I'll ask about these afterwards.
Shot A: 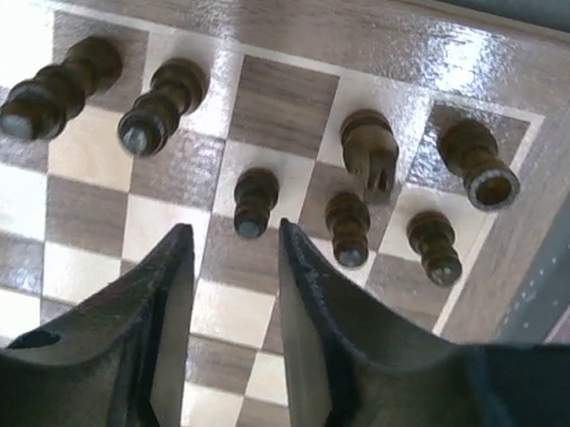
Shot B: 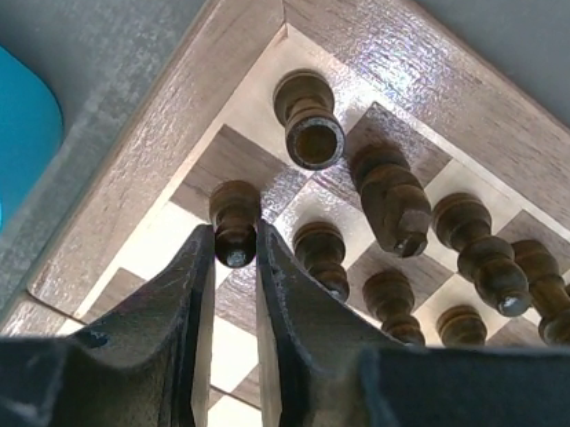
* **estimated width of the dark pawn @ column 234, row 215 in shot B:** 12 mm.
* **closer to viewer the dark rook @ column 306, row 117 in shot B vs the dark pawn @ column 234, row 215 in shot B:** The dark rook.
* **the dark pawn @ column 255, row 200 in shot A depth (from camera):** 172 mm.
